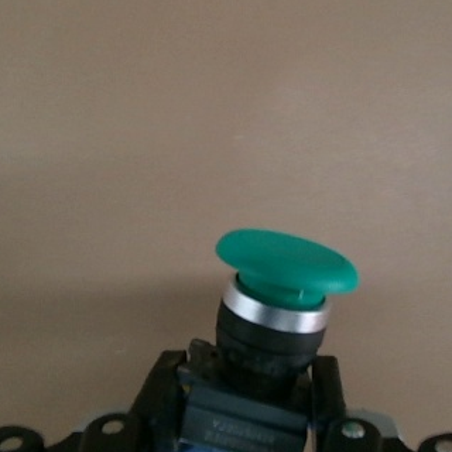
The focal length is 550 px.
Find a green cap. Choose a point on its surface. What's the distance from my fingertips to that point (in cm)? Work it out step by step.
Where the fingertips would meet: at (251, 387), depth ≈ 16.4 cm
Green cap: at (288, 271), depth ≈ 14.1 cm
Ahead = object depth − fingertip depth = 14.1 − 16.4 = -2.3 cm
Right of the fingertips ≈ 1.1 cm
Down from the fingertips ≈ -3.8 cm
Distance = √(ahead² + right² + down²) = √((-2.3)² + 1.1² + (-3.8)²) = 4.6 cm
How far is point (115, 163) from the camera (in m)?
0.379
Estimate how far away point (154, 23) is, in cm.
38.5
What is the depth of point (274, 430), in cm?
13.9
